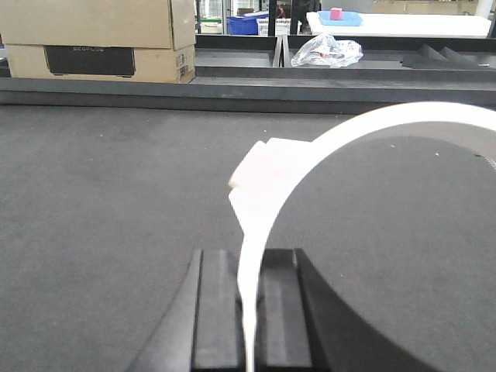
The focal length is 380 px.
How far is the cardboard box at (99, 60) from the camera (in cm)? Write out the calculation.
Actual size ≈ 8.8 cm
Edge pixels: (99, 79), (100, 47)
Size in pixels = √((100 - 99)² + (79 - 47)²) = 32 px
Distance = focal length · actual size / size in pixels = 380 · 8.8 / 32 = 104.5 cm
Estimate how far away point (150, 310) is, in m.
0.457
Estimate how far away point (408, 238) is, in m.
0.578
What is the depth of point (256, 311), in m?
0.090
